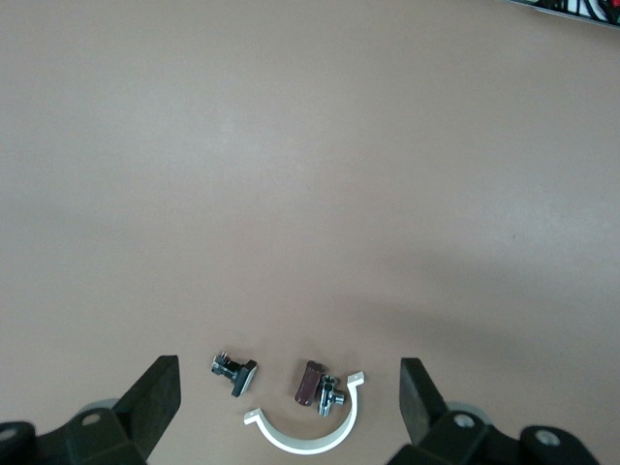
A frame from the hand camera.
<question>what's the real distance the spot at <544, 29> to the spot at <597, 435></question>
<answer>Roughly 23.9 in in a straight line.</answer>
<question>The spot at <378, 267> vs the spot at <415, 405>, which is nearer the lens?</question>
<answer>The spot at <415, 405> is the nearer one.</answer>
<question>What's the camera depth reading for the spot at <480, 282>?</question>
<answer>Roughly 22.0 in from the viewpoint.</answer>
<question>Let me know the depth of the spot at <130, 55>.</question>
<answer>Estimated at 21.8 in.</answer>
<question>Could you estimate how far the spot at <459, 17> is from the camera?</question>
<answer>About 20.6 in from the camera.</answer>
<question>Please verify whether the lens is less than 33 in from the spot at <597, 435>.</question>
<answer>yes</answer>
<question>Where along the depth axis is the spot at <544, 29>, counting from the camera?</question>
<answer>It's 20.4 in away.</answer>
